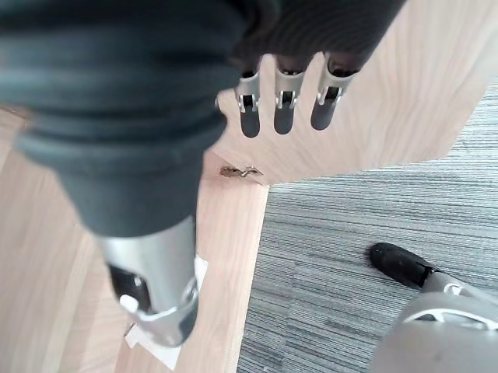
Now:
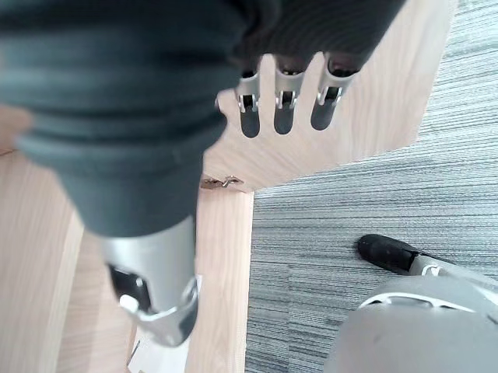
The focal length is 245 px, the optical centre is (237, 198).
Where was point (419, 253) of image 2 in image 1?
[432, 269]
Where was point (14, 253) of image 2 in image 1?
[36, 216]
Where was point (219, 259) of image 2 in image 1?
[227, 247]
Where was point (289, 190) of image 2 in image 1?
[306, 188]
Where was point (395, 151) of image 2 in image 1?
[422, 163]
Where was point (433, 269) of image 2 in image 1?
[454, 288]
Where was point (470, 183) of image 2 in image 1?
[494, 206]
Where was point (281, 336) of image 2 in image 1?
[279, 330]
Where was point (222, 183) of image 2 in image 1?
[242, 173]
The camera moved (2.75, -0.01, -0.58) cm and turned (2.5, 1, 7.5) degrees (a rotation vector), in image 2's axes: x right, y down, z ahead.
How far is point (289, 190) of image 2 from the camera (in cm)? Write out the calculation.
In image 1: (306, 188)
Lens distortion: small
Without the rotation = (306, 188) rotated by (-2.5, -1, -7.5) degrees = (300, 190)
Disparity in x = 300 − 289 = 11 px
Pixels from centre = 300 − 237 = 63 px
Depth = (focal length × move right − pixels from centre × move ahead) / disparity = (245 × 2.75 − 63 × (-0.58)) / 11 = (673.75 − (-36.54)) / 11 = 710.29 / 11 = 64.6 cm
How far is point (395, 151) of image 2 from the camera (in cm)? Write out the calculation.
In image 1: (422, 163)
Lens distortion: small
Without the rotation = (422, 163) rotated by (-2.5, -1, -7.5) degrees = (409, 151)
Disparity in x = 409 − 395 = 14 px
Pixels from centre = 409 − 237 = 172 px
Depth = (focal length × move right − pixels from centre × move ahead) / disparity = (245 × 2.75 − 172 × (-0.58)) / 14 = (673.75 − (-99.76)) / 14 = 773.51 / 14 = 55.3 cm
